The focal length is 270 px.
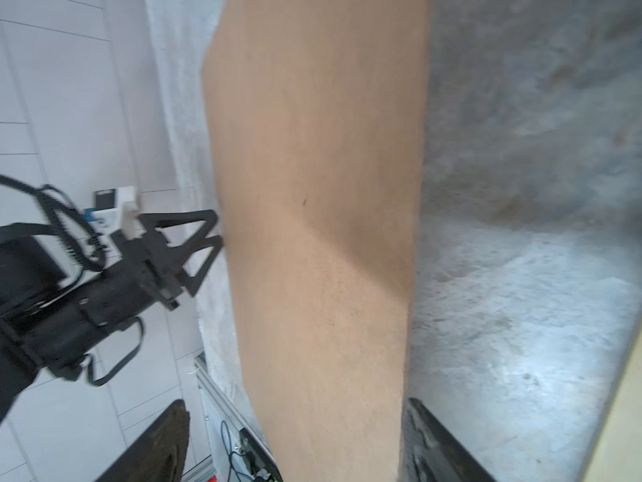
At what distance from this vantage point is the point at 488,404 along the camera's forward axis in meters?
0.154

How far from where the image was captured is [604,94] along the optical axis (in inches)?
4.19

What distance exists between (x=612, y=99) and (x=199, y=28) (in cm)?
34.4

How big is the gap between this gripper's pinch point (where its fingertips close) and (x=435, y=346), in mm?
114

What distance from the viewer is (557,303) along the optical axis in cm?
12.7

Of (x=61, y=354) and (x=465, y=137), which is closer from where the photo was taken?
(x=465, y=137)

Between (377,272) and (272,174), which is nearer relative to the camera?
(377,272)

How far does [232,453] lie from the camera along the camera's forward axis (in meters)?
0.469

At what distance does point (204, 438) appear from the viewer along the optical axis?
641mm

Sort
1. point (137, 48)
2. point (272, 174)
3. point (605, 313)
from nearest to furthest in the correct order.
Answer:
point (605, 313) → point (272, 174) → point (137, 48)

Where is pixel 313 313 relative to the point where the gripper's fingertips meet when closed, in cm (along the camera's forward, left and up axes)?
(9.9, -0.4, 0.8)

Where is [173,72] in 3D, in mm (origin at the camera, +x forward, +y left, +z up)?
(366, 205, 215)

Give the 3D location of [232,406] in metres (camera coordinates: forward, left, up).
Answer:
(0.467, 0.165, -0.287)

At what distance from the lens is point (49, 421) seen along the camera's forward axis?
16.12 inches

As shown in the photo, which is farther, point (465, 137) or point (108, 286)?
point (108, 286)

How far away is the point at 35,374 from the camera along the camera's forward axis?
0.703 ft

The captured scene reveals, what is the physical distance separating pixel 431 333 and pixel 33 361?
33.4 centimetres

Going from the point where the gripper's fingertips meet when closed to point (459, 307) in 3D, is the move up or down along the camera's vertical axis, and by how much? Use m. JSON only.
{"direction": "up", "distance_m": 0.021}

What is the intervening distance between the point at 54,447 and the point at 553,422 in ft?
2.336

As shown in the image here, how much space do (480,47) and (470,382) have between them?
15.7 centimetres

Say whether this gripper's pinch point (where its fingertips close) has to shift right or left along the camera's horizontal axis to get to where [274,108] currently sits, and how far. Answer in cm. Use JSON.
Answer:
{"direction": "left", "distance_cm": 2.1}

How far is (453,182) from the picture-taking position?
14.5cm

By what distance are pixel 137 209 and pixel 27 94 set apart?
275 mm

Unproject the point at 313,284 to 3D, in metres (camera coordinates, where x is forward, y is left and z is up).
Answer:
(0.183, 0.006, -0.029)

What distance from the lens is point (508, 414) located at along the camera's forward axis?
149 millimetres

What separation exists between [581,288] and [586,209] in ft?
0.100

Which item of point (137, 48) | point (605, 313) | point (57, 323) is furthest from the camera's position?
point (137, 48)
